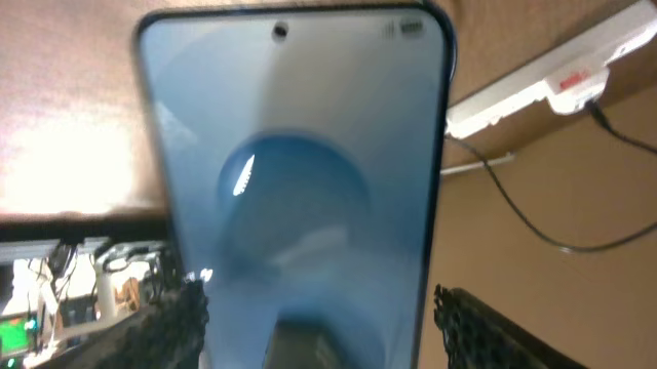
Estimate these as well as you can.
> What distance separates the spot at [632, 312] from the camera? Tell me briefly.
In this image, the depth of the spot at [632, 312] is roughly 0.583 metres.
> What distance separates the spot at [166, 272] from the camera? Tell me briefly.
In this image, the depth of the spot at [166, 272] is roughly 0.448 metres.
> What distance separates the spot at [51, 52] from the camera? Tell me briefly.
In this image, the depth of the spot at [51, 52] is roughly 0.167 metres.
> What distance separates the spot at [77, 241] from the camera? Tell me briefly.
In this image, the depth of the spot at [77, 241] is roughly 0.355 metres.
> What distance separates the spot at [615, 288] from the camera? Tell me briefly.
In this image, the depth of the spot at [615, 288] is roughly 0.601 metres.
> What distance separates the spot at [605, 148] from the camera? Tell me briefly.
In this image, the depth of the spot at [605, 148] is roughly 0.640 metres.
